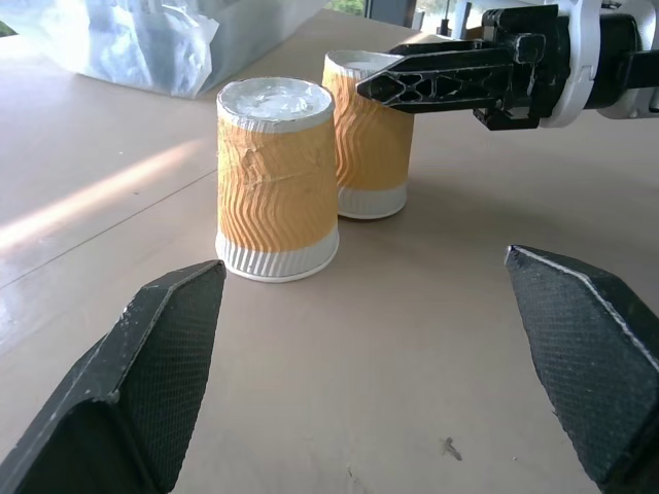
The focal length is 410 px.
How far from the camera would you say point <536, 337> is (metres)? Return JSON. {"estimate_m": 0.088}
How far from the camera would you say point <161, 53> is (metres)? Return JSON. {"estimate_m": 0.376}
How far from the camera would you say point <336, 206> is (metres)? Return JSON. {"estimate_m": 0.229}
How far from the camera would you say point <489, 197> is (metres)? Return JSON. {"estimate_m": 0.294}
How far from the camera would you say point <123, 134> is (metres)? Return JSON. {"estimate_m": 0.338}
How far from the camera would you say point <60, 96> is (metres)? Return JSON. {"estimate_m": 0.384}
